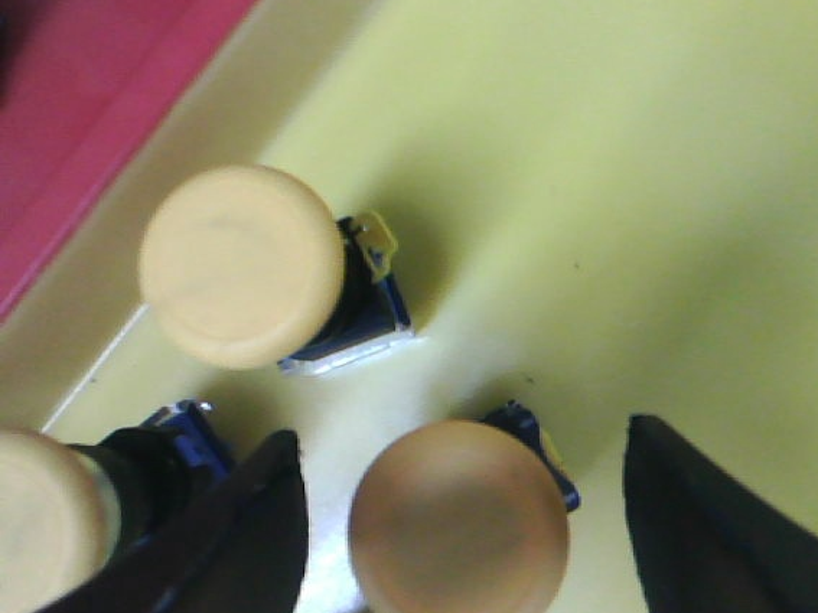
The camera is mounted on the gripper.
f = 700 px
- Relative to the yellow tray at (639, 166), which way is the yellow button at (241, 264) in the photo: right or left?
1. right
2. left
- 2
- Pick farther or closer: relative to the camera, which way must the yellow tray at (639, 166) move to reach the yellow button?
1. farther
2. closer
- 2
- Which vertical direction in the image should the gripper move in to line up with the yellow button?
1. up
2. down
- 1
- Assuming the yellow tray at (639, 166) stays put, should the yellow button be carried down or up in the picture to reach it?
1. down
2. up
- 2
